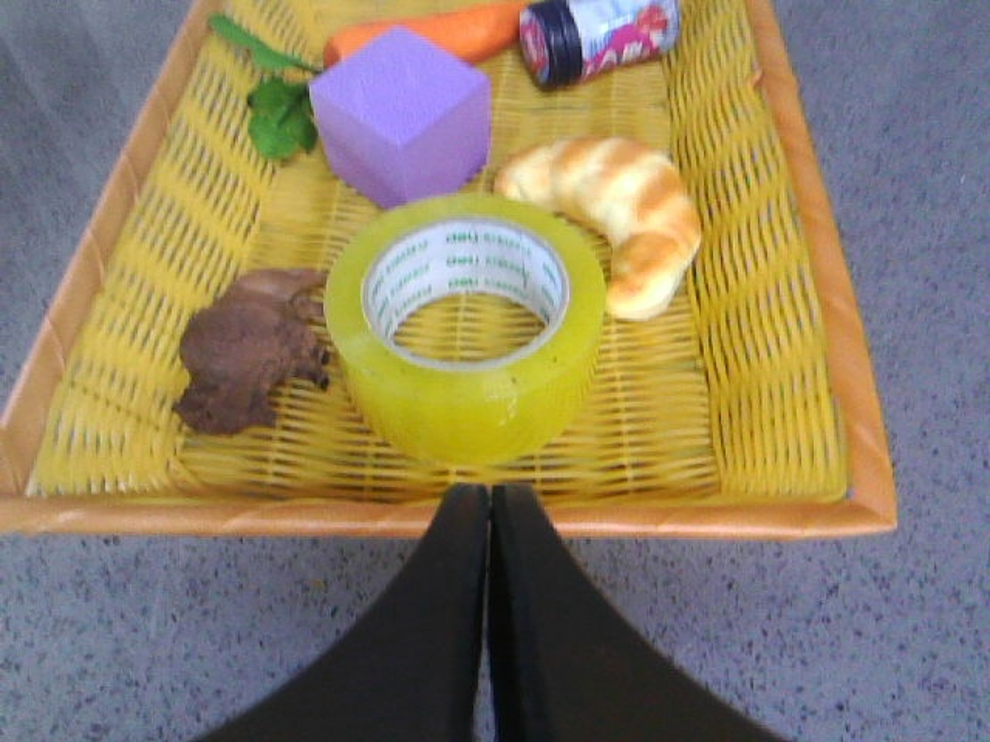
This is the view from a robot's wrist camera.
In a top-to-bottom list of what's in the photo, would the brown toy animal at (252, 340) be placed after the cube at (404, 112)?

Yes

To slip past the basket at (730, 424) without contact, should the gripper travel along the left or right part of the frame?

Left

Which way does the brown toy animal slide in the picture if it's pulled away from the cube at (404, 112), right or left?

Left

If the brown toy animal slid into the tape, which way would the tape get knocked from the camera's view, left or right?

Right

Treated as a south-up map, would the cube at (404, 112) lie to the north of the tape?

No

